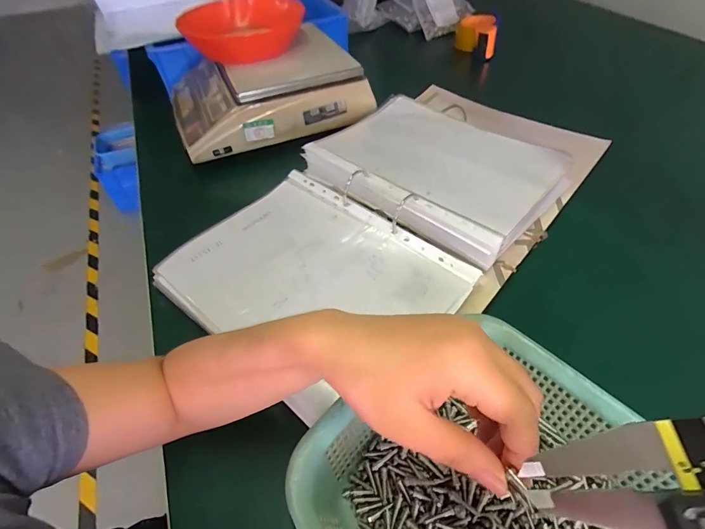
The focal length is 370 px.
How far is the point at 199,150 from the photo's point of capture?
0.548 m

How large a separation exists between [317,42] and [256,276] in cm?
40.7

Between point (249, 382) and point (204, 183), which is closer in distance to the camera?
point (249, 382)

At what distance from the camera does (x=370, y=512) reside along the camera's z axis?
28.5 centimetres

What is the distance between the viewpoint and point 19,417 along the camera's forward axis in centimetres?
19.8

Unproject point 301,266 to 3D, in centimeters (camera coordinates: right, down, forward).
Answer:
(-6.1, 0.2, 44.1)

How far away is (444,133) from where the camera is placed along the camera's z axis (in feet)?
1.875

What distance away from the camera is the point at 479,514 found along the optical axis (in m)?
0.270

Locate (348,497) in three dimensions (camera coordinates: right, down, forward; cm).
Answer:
(-0.3, 18.6, 29.4)

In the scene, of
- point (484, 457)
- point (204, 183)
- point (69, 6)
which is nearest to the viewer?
point (484, 457)

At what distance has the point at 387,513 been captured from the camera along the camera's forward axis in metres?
0.280

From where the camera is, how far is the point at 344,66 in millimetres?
558

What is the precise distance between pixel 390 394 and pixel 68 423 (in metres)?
0.193

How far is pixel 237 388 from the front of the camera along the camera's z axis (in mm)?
258

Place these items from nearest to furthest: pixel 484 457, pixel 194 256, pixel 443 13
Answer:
pixel 484 457, pixel 194 256, pixel 443 13

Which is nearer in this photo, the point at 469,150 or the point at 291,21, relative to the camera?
the point at 469,150

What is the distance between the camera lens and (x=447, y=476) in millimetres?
291

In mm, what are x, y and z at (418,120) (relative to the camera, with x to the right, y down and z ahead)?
(106, -233, 599)

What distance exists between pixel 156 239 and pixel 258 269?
0.920ft

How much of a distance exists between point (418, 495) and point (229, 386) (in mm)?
166

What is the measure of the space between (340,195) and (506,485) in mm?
386

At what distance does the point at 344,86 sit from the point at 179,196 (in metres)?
0.314

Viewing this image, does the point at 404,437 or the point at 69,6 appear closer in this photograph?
the point at 404,437
